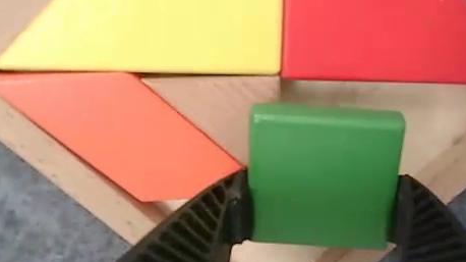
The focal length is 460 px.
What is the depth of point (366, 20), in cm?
11.6
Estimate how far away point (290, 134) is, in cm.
10.7
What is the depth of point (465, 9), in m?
0.117
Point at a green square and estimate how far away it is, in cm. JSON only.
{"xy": [327, 168], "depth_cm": 10.9}
